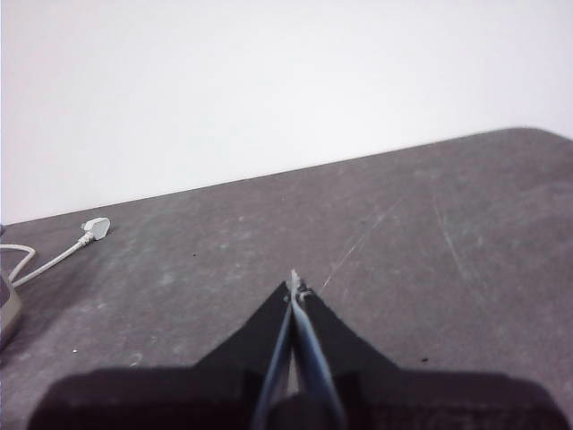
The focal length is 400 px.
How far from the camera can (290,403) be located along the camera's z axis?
9.6 cm

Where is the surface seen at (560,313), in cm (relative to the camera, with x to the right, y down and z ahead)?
(21.1, 7.9, 32.0)

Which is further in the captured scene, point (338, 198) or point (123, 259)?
point (338, 198)

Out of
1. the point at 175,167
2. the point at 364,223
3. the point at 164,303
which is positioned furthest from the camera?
the point at 175,167

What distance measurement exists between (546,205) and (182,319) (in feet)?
1.42

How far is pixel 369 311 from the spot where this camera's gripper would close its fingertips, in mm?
249

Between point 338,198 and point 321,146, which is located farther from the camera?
point 321,146

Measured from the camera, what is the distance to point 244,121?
2.429 ft

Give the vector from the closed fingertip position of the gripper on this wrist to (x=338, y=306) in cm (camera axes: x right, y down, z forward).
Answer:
(4.3, 6.2, 24.5)

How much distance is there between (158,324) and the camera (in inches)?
15.96

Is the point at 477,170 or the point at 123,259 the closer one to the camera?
the point at 123,259

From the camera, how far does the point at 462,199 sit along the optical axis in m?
0.54

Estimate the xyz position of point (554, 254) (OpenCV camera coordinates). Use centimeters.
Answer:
(25.1, 4.0, 39.0)

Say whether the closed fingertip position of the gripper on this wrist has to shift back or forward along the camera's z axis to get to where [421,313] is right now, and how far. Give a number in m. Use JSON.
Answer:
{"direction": "forward", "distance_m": 0.218}

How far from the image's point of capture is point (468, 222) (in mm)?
478

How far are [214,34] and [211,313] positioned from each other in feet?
1.57

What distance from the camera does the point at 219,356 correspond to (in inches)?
3.29

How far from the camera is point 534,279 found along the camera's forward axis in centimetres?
36.3

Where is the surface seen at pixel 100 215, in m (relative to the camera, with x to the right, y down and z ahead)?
(-0.360, 0.003, 0.756)

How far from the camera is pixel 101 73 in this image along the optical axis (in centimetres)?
68.8

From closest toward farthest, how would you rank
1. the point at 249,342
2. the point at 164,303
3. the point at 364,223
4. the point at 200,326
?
the point at 249,342 → the point at 200,326 → the point at 164,303 → the point at 364,223

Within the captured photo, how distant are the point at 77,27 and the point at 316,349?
744 millimetres

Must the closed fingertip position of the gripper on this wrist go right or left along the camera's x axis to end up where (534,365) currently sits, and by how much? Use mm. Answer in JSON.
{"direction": "right", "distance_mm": 167}

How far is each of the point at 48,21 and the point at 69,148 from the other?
8.33 inches

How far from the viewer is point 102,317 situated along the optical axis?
0.44 m

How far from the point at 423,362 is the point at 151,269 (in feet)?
1.17

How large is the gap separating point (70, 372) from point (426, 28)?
2.293ft
